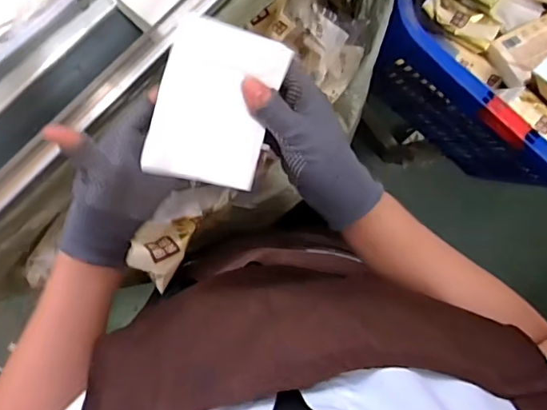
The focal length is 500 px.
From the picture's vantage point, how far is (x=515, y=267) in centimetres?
193.5

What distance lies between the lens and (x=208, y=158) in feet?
1.26

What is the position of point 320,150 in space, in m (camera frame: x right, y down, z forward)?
(0.035, -0.044, 0.386)

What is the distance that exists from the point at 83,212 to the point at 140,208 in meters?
0.05

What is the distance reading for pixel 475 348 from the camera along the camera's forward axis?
1.036ft

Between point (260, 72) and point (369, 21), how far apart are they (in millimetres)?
380

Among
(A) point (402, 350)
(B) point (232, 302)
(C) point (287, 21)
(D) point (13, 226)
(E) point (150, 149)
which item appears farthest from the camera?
(C) point (287, 21)

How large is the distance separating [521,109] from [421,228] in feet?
1.44

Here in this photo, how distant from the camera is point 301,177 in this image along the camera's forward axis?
403 millimetres

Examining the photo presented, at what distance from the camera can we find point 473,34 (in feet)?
2.46

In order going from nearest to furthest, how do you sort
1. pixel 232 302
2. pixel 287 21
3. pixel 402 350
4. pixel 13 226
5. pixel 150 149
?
pixel 402 350 → pixel 232 302 → pixel 150 149 → pixel 13 226 → pixel 287 21

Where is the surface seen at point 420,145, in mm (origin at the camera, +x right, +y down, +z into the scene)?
(355, -154, 1250)

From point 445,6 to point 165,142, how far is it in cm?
59.2

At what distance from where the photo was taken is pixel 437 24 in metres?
0.75

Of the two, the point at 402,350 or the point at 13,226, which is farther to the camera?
the point at 13,226

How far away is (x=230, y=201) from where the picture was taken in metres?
0.72

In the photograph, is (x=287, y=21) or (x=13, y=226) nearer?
(x=13, y=226)

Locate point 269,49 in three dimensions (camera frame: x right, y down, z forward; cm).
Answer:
(-0.4, -12.1, 37.4)

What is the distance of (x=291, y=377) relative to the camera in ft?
0.95

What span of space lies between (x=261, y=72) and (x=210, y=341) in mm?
199

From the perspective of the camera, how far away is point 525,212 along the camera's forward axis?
1.89m

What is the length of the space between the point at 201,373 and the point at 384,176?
1307 millimetres

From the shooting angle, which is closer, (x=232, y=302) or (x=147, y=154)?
(x=232, y=302)
